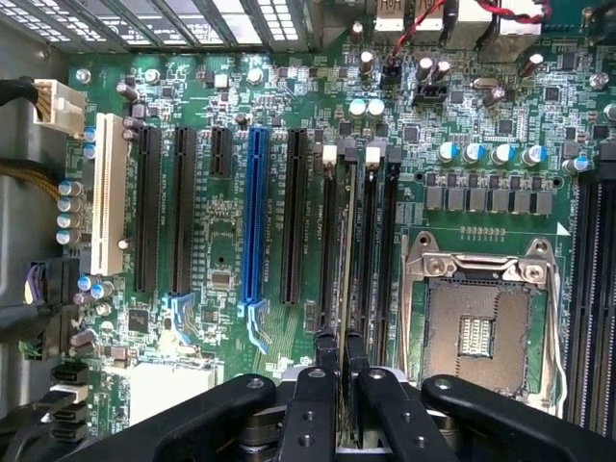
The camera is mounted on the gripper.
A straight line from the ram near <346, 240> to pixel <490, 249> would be 7.2 cm long.
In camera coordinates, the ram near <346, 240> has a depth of 19.1 cm.
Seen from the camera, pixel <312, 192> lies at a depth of 20.0 cm.
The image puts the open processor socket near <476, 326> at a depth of 18.9 cm.
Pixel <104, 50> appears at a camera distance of 20.9 cm.
